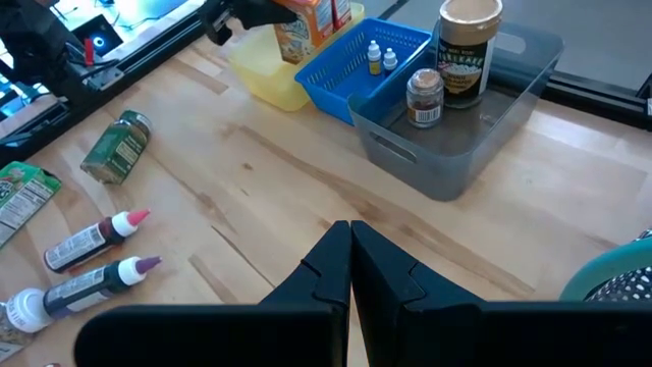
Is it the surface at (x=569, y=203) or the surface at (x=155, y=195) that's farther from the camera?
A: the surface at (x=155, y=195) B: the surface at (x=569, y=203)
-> A: the surface at (x=155, y=195)
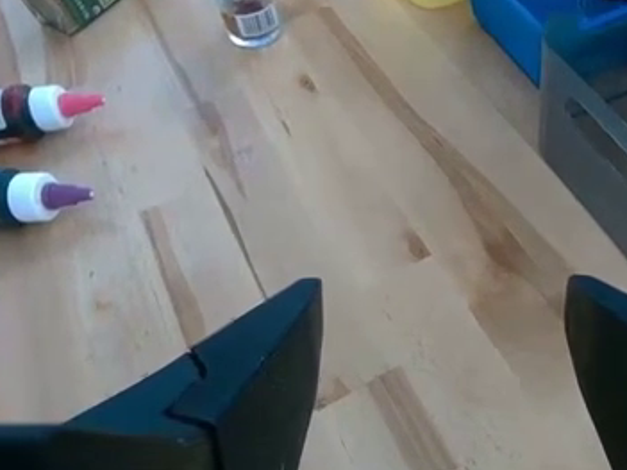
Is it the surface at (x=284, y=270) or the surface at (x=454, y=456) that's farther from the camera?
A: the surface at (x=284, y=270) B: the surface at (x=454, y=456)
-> A: the surface at (x=284, y=270)
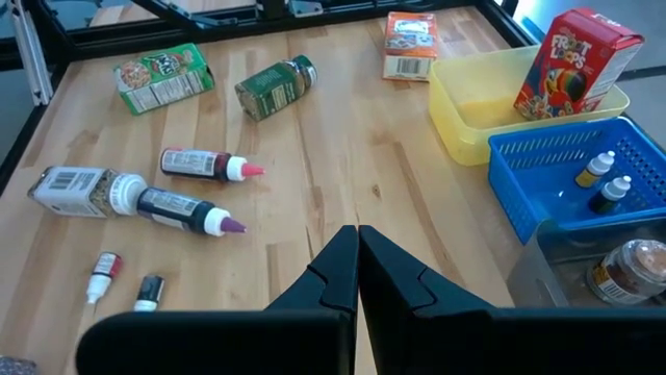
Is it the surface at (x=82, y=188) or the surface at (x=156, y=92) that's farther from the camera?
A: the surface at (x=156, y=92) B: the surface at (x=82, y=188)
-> A: the surface at (x=156, y=92)
